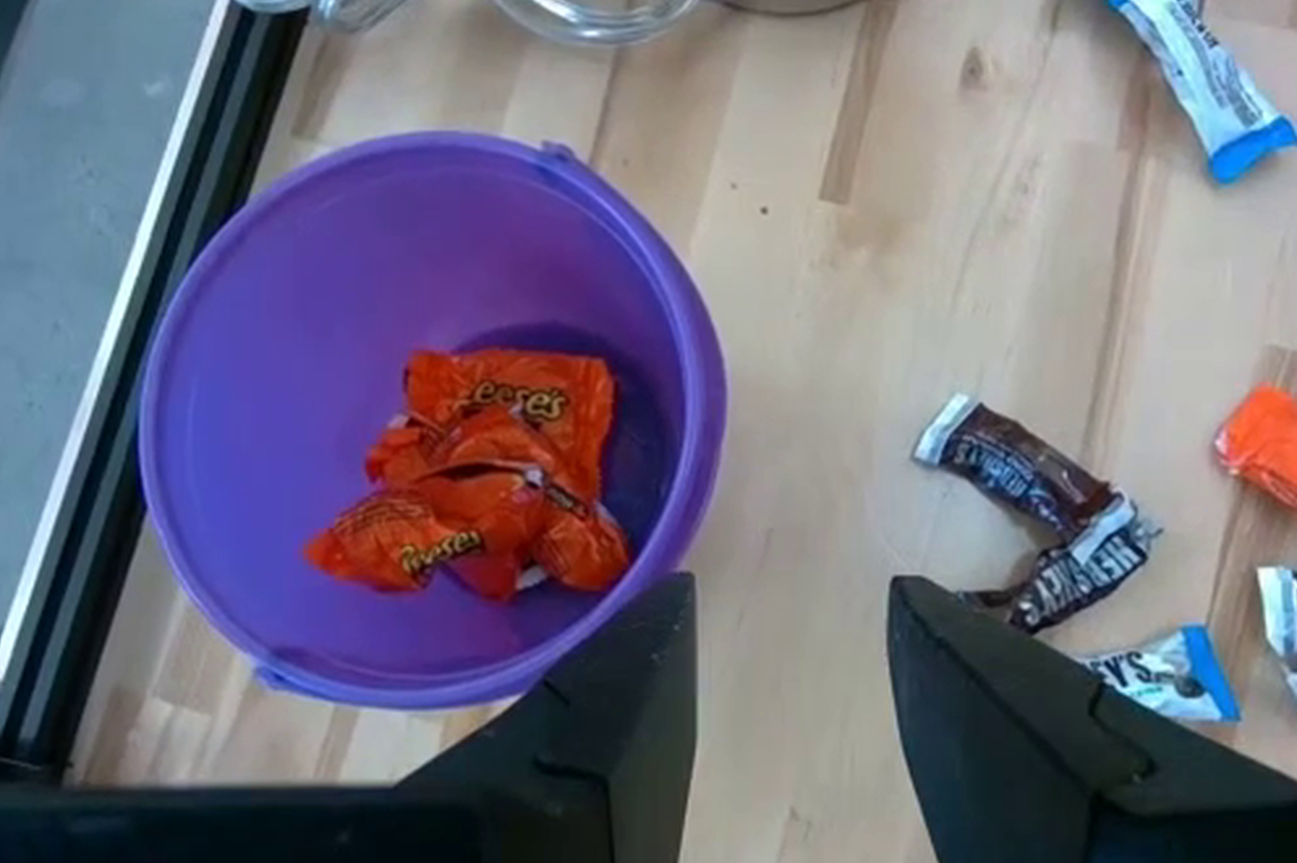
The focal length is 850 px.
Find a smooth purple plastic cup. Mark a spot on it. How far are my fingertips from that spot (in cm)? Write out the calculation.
Where the fingertips would meet: at (797, 611), depth ~ 11.0 cm
Smooth purple plastic cup: at (445, 241), depth ~ 26.7 cm
Ahead = object depth - fingertip depth = 26.7 - 11.0 = 15.7 cm
Right of the fingertips ~ -9.6 cm
Down from the fingertips ~ -8.9 cm
Distance = sqrt(ahead**2 + right**2 + down**2) = sqrt(15.7**2 + (-9.6)**2 + (-8.9)**2) = 20.4 cm
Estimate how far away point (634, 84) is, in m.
0.343
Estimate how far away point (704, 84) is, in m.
0.342
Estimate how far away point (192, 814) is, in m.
0.035
